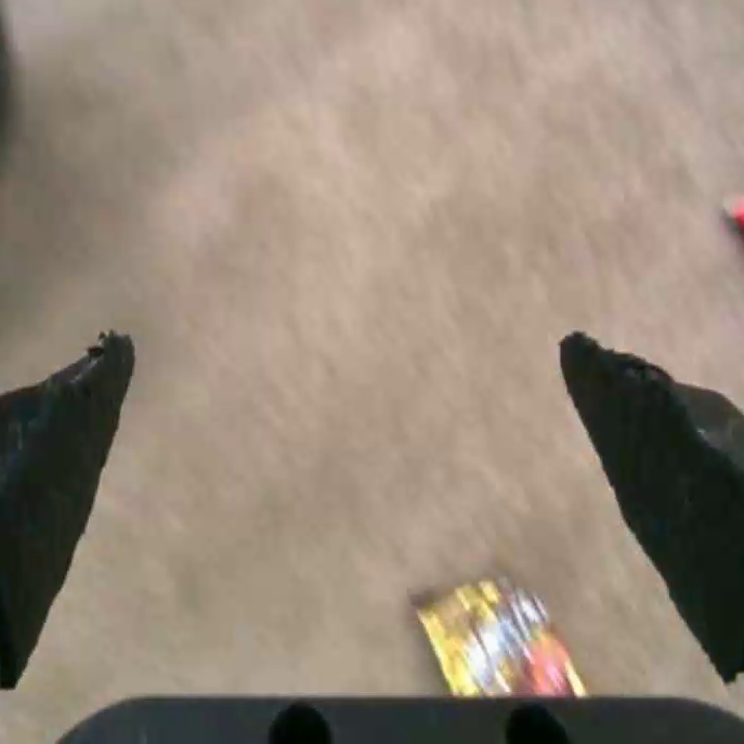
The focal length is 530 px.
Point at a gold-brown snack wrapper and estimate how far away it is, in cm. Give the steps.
Position in the image: (499, 636)
Edge pixels: (442, 673), (550, 627)
Size in the image = √((550 - 442)² + (673 - 627)²) = 117 px
Real size ≈ 7.4 cm
Distance from the camera = focal length · real size / size in the image = 530 · 7.4 / 117 = 33.5 cm
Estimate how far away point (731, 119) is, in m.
0.526
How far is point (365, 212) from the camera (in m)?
0.471
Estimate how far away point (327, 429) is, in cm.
38.4
